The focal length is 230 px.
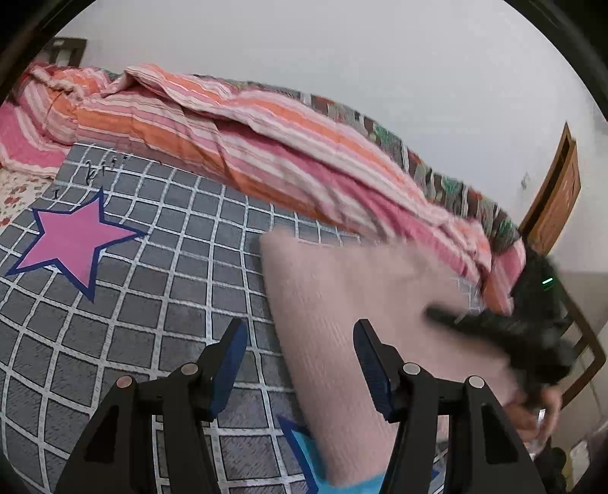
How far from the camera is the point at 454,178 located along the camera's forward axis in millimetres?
626

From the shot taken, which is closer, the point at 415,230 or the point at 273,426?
the point at 273,426

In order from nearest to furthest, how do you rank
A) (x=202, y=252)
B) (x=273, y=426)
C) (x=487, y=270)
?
(x=273, y=426)
(x=202, y=252)
(x=487, y=270)

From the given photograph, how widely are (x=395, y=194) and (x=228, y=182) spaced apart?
1.050 ft

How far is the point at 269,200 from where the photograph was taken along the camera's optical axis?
39.4 cm

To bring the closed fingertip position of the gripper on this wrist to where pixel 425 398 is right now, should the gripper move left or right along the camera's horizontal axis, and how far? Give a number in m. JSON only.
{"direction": "right", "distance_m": 0.041}

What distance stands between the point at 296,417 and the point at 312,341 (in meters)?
0.07

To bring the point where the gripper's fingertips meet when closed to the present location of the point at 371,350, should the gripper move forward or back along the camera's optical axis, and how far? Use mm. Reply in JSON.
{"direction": "back", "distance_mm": 40}

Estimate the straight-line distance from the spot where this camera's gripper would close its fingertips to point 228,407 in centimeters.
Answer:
8.6

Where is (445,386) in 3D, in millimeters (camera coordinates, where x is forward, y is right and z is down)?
(67, 55, 46)

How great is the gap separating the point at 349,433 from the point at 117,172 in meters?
0.41

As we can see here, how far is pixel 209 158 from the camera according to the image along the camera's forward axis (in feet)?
1.09

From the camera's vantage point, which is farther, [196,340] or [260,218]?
[260,218]

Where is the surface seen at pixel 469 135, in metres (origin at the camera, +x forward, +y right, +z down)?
(0.556, 0.582, -0.444)

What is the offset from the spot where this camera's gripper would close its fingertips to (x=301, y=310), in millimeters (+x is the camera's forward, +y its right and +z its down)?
(87, 1, 9)

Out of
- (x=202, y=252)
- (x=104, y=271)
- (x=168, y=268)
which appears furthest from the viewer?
(x=202, y=252)

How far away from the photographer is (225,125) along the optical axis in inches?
12.98

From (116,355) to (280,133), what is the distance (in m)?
0.37

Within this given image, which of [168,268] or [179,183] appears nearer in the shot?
[168,268]

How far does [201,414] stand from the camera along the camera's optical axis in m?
0.06

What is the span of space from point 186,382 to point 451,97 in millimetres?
897

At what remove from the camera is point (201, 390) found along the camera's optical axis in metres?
0.07

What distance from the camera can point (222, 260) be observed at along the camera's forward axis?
0.910 ft

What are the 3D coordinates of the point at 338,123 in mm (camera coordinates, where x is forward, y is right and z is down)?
(421, 78, -293)

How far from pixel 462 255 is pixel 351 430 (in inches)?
22.97

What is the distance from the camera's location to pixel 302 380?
0.17 m

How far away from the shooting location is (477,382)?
61 mm
